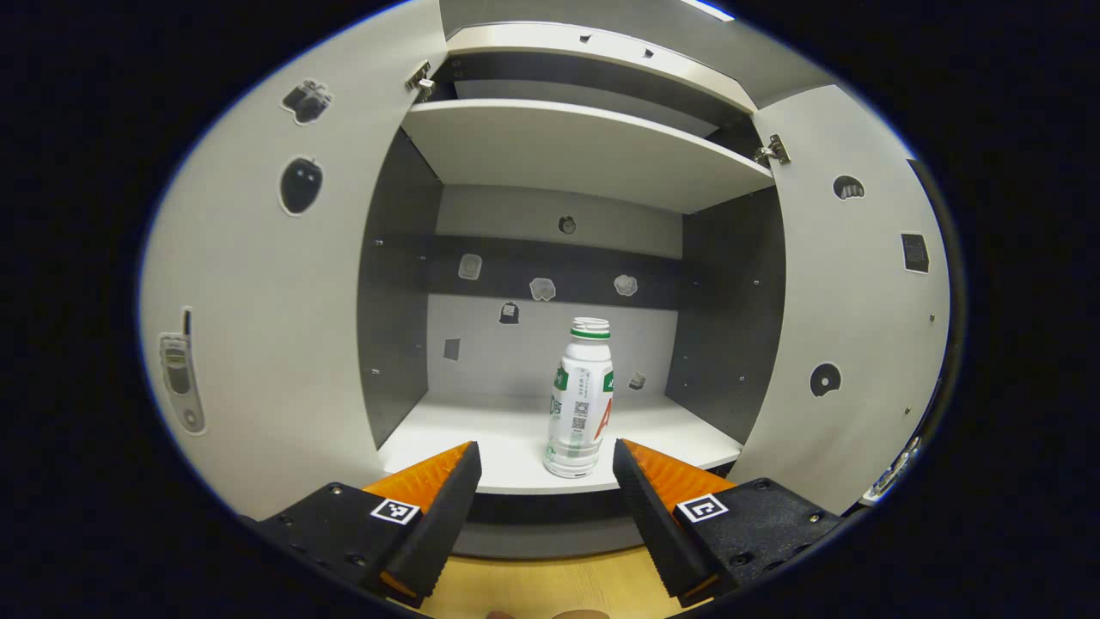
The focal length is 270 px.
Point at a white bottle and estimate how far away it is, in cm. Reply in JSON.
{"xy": [581, 398], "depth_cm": 25.4}
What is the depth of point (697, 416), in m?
0.435
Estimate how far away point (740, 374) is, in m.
0.341
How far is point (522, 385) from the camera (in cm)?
52.5
